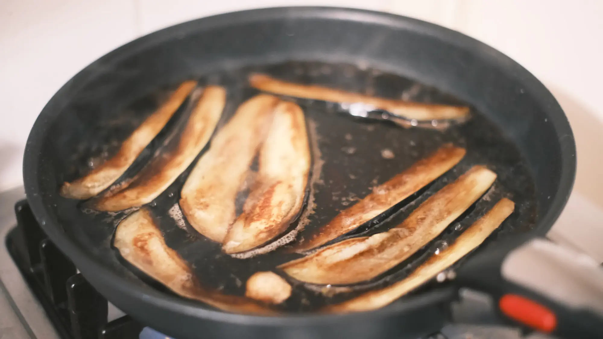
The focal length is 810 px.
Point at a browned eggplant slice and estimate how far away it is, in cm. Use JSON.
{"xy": [357, 97], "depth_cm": 48.8}
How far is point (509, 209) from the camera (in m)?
0.41
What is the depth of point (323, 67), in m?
0.52
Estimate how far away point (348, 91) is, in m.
0.50
